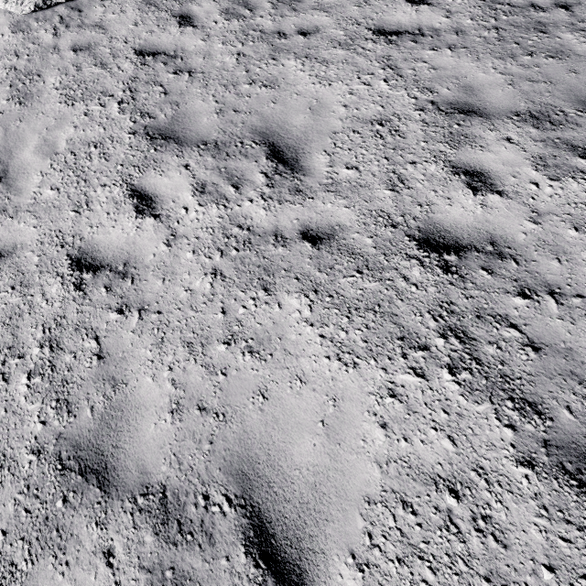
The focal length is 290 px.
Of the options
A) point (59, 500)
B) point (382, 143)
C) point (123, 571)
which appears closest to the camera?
point (123, 571)

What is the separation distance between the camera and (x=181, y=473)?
8.19ft

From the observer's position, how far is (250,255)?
338 cm

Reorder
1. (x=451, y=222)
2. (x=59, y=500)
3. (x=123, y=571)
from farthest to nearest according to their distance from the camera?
(x=451, y=222)
(x=59, y=500)
(x=123, y=571)

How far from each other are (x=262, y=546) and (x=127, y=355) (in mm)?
2100

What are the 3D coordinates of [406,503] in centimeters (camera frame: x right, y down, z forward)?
(84, 156, 218)

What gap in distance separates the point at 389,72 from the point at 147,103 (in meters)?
3.76

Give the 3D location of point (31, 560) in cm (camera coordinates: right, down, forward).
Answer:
(-209, 214, 235)

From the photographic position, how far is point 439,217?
329 centimetres

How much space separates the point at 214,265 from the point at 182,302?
1.82ft

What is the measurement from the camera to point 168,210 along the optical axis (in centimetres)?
379

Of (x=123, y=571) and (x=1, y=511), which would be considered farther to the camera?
(x=1, y=511)

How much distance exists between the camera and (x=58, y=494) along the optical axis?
8.30ft

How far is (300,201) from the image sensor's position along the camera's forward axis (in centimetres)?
362

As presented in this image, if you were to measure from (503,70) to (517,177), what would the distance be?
6.65 feet

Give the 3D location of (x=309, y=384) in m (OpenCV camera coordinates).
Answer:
(0.15, 0.83, 2.66)

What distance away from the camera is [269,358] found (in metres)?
2.82

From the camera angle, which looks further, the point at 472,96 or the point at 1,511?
the point at 472,96

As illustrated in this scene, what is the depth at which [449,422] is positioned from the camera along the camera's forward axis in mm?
2355

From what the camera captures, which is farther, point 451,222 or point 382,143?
point 382,143

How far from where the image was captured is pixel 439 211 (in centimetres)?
333

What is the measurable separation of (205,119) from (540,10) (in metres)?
5.63

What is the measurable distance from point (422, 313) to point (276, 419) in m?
1.68
